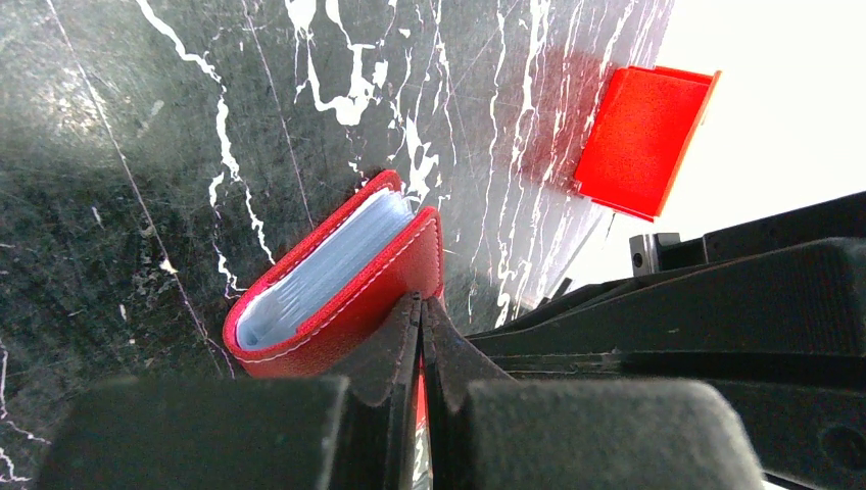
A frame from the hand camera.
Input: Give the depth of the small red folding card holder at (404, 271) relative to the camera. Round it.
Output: Roughly 13 cm
